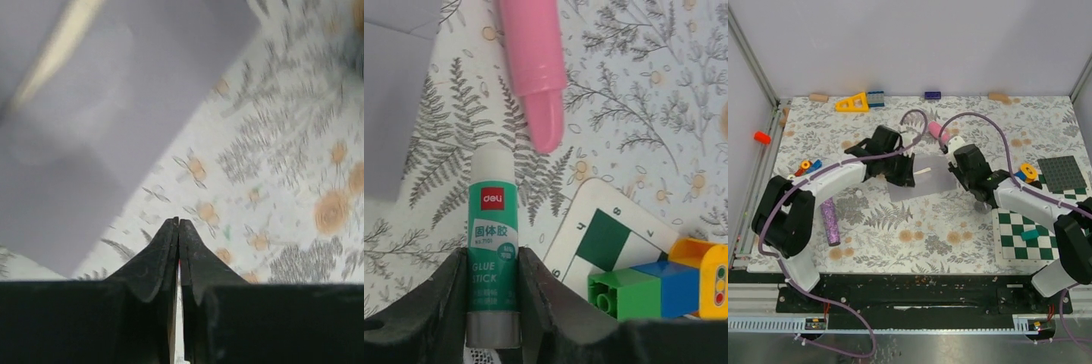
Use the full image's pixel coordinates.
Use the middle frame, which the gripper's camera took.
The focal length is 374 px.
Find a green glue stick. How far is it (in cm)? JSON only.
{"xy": [494, 215], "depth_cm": 13.7}
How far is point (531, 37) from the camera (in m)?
0.208
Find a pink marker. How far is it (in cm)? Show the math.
Position in the image: (534, 69)
Endpoints: (510, 78), (564, 71)
Apparent size = √((564 − 510)² + (78 − 71)²) = 54 px
Real size ≈ 3.1 cm
Depth = focal length × real size / apparent size = 374 × 3.1 / 54 = 21.5 cm
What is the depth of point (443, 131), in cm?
22.2
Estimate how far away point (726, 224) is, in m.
0.324
